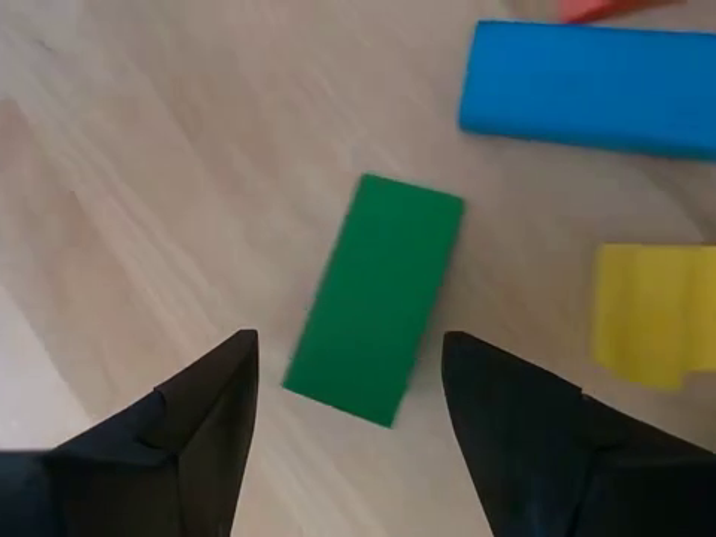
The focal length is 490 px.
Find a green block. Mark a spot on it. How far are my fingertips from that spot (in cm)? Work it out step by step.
Where the fingertips would meet: pixel (355, 358), depth ≈ 11.0 cm
Green block: pixel (355, 355), depth ≈ 12.4 cm
Ahead = object depth - fingertip depth = 12.4 - 11.0 = 1.4 cm
Right of the fingertips ≈ 0.1 cm
Down from the fingertips ≈ 0.2 cm
Distance = sqrt(ahead^2 + right^2 + down^2) = sqrt(1.4^2 + 0.1^2 + 0.2^2) = 1.4 cm
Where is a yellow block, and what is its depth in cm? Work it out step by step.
Position in the image: (689, 299)
Edge pixels: (689, 248), (689, 370)
Apparent size = 370 - 248 = 122 px
True size ≈ 2.4 cm
Distance from the camera = focal length * true size / apparent size = 490 * 2.4 / 122 = 9.6 cm
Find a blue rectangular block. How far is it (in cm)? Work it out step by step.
Position in the image: (670, 94)
Edge pixels: (621, 149), (628, 30)
Apparent size = sqrt((628 - 621)^2 + (149 - 30)^2) = 119 px
True size ≈ 2.6 cm
Distance from the camera = focal length * true size / apparent size = 490 * 2.6 / 119 = 10.7 cm
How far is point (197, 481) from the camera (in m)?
0.065
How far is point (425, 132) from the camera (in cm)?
13.4
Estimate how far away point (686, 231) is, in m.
0.118
